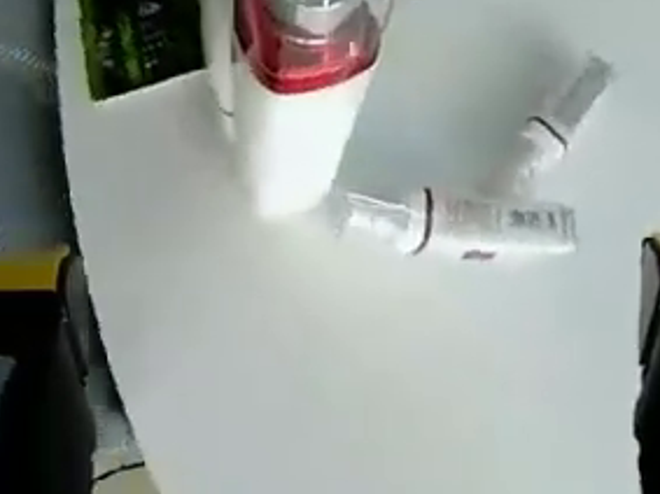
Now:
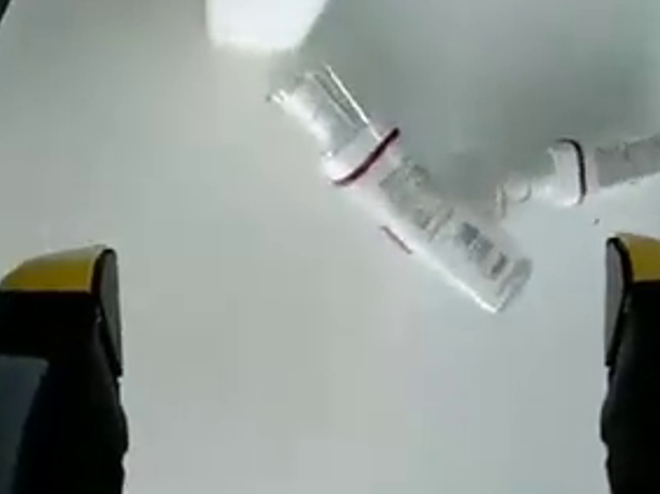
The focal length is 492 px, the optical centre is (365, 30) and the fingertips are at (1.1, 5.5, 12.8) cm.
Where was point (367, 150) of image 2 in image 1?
[422, 214]
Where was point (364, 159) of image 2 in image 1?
[425, 221]
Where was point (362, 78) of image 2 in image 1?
[376, 178]
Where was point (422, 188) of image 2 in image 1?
[469, 212]
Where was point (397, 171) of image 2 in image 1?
[448, 216]
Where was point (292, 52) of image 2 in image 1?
[332, 189]
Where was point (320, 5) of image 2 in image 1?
[342, 148]
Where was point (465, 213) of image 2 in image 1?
[506, 205]
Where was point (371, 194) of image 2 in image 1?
[443, 240]
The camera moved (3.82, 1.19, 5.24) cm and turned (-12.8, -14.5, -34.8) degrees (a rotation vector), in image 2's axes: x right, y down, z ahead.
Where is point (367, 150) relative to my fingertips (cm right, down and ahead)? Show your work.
In image 1: (422, 214)
Lens distortion: small
With the camera's turn undone = (422, 214) rotated by (12.8, 14.5, 34.8) degrees = (456, 142)
Parallax in x = 456 − 367 = 89 px
Pixels from centre = 456 − 365 = 91 px
Depth = (focal length × move right − pixels from centre × move ahead) ÷ parallax = (492 × 3.82 − 91 × 5.24) ÷ 89 = (1879.44 − 476.84) ÷ 89 = 1402.6 ÷ 89 = 15.8 cm
Right of the camera = (x − centre x) × depth ÷ focal length = (367 − 365) × 15.8 ÷ 492 = 0.1 cm
Down from the camera = (y − centre y) × depth ÷ focal length = (150 − 30) × 15.8 ÷ 492 = 3.9 cm
From the fingertips = (right, down, depth) − fingertips = (0.1, 3.9, 15.8) − (1.1, 5.5, 12.8) = (-1.0, -1.6, 3.0) cm
Is that point where the fingertips would close? no
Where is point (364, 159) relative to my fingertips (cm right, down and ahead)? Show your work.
In image 1: (425, 221)
Lens distortion: small
With the camera's turn undone = (425, 221) rotated by (12.8, 14.5, 34.8) degrees = (455, 149)
Parallax in x = 455 − 364 = 91 px
Pixels from centre = 455 − 365 = 90 px
Depth = (focal length × move right − pixels from centre × move ahead) ÷ parallax = (492 × 3.82 − 90 × 5.24) ÷ 91 = (1879.44 − 471.6) ÷ 91 = 1407.84 ÷ 91 = 15.5 cm
Right of the camera = (x − centre x) × depth ÷ focal length = (364 − 365) × 15.5 ÷ 492 = 0.0 cm
Down from the camera = (y − centre y) × depth ÷ focal length = (159 − 30) × 15.5 ÷ 492 = 4.1 cm
From the fingertips = (right, down, depth) − fingertips = (0.0, 4.1, 15.5) − (1.1, 5.5, 12.8) = (-1.1, -1.4, 2.7) cm
Is that point where the fingertips would close? no
